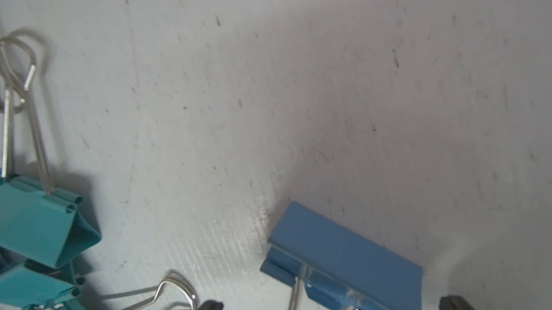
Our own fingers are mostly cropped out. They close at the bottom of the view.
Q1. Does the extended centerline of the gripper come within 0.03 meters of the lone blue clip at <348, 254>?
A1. yes

